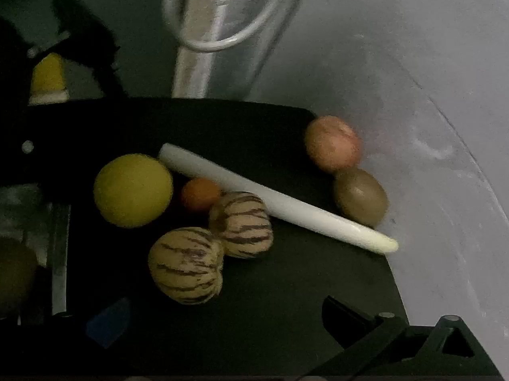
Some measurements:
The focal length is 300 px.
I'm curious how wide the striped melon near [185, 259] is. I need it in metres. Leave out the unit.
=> 0.054
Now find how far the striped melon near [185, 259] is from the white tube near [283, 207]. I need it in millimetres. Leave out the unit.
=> 117
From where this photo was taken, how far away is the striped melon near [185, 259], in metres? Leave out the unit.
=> 0.205
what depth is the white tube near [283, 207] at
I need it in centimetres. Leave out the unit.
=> 27.9
